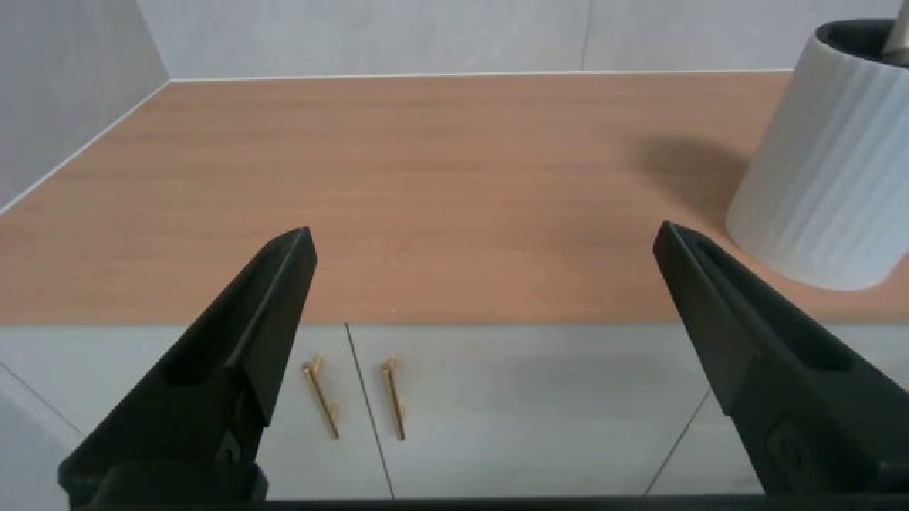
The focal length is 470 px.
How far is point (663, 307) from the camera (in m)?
0.415
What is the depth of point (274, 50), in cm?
85.1
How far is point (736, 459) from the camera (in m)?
0.667
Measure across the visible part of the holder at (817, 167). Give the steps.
True span ≈ 22.7 cm
Edges: (817, 29), (817, 287)
Apparent span = 287 - 29 = 258 px
